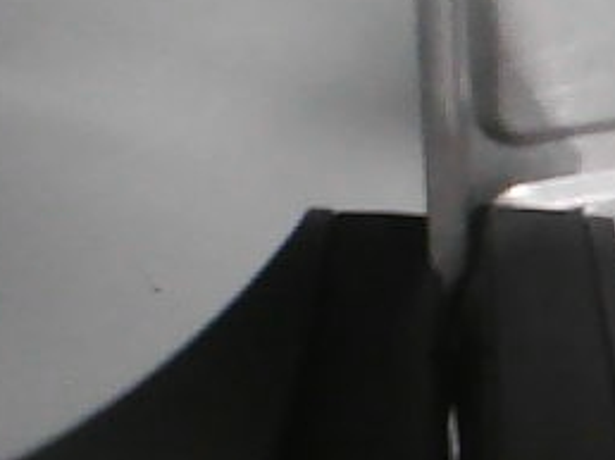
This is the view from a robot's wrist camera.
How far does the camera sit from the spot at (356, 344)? 10.4 cm
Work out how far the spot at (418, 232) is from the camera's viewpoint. 12.2 cm
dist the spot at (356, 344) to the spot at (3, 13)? 88.7 cm
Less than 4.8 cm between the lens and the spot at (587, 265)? no
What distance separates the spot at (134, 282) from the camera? 99.2 cm
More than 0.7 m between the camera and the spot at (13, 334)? yes
